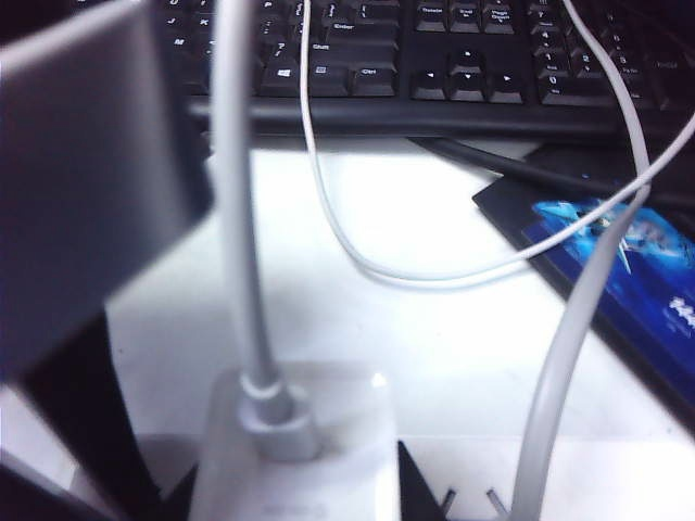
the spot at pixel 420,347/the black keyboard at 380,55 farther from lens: black keyboard at 380,55
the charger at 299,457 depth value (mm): 78
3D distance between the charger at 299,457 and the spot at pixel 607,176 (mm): 220
